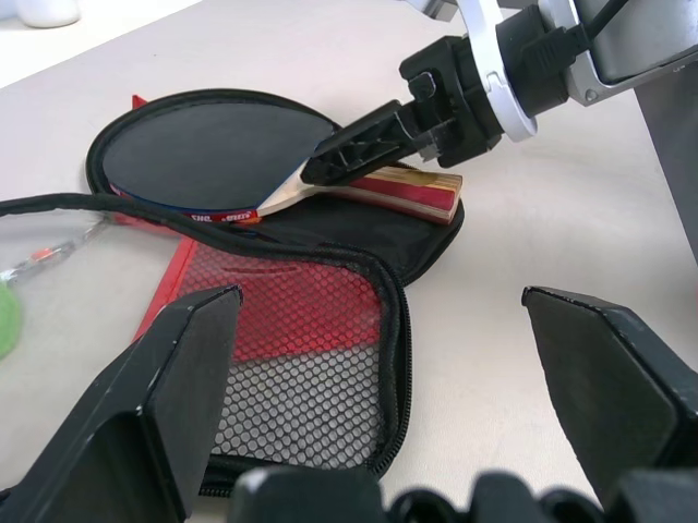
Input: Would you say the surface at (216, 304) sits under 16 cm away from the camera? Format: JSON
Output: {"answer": true}
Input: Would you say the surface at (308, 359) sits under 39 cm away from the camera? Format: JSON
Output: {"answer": true}
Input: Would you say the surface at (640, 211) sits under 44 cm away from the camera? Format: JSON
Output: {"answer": true}
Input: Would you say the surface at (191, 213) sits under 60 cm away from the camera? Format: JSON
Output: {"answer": true}
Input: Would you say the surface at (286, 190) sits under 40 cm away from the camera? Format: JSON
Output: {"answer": true}
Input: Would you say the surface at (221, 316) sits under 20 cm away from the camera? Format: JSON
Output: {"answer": true}
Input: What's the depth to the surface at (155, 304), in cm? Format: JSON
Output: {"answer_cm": 21.5}
